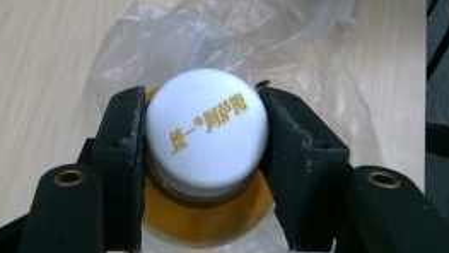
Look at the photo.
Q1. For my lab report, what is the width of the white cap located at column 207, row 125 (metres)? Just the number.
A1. 0.03

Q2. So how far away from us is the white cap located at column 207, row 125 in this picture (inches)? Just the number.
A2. 4

